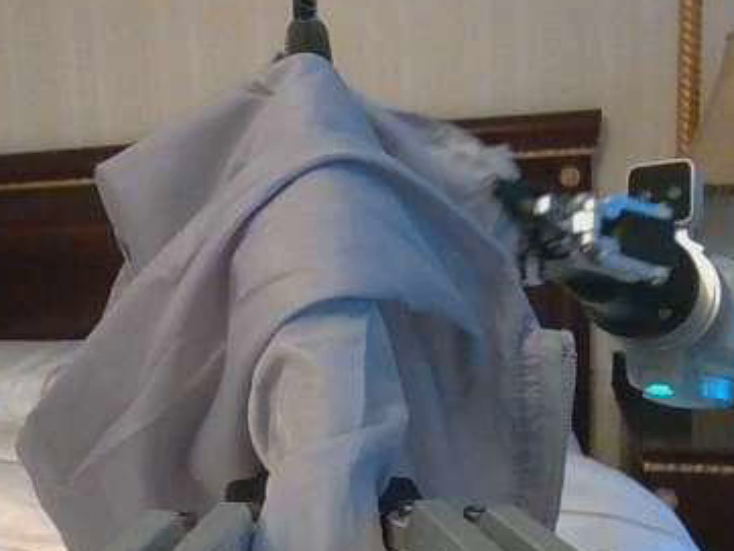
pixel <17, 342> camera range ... 6.9ft.
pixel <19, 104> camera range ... 7.0ft.
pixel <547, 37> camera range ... 6.3ft.
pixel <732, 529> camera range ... 4.8ft.
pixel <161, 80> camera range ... 6.8ft.
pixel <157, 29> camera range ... 6.7ft.
